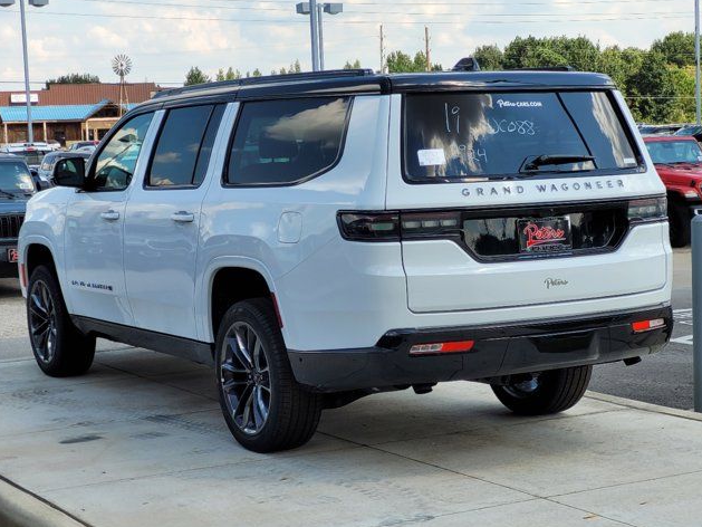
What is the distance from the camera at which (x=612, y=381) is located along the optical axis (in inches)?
359

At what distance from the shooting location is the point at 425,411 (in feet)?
25.2

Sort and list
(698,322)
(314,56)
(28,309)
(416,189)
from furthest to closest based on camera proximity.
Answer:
(314,56), (28,309), (698,322), (416,189)

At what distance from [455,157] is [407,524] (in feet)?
5.78

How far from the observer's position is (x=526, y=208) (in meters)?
6.00

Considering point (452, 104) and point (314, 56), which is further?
point (314, 56)

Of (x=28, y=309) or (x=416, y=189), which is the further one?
(x=28, y=309)

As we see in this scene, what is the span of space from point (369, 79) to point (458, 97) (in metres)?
0.44

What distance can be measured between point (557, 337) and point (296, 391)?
1.33 meters

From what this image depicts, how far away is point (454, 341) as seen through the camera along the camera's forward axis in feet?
19.0

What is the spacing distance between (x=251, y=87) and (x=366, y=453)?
208 cm

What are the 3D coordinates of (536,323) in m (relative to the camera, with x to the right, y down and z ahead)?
(0.88, 0.28, 5.95)

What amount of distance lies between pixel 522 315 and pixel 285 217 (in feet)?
4.12

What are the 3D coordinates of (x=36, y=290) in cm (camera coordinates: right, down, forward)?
(-235, 20, 939)

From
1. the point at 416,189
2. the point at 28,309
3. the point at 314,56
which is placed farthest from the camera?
the point at 314,56

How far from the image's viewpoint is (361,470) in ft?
20.4

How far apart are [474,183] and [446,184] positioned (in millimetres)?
148

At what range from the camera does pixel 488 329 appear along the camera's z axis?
5851mm

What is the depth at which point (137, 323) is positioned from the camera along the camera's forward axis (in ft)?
25.7

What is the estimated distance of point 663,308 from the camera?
646cm

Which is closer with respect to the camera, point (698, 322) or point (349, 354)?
point (349, 354)

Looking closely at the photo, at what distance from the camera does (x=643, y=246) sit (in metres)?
6.38

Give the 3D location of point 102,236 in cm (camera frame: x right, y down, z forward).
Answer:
(-161, -18, 813)
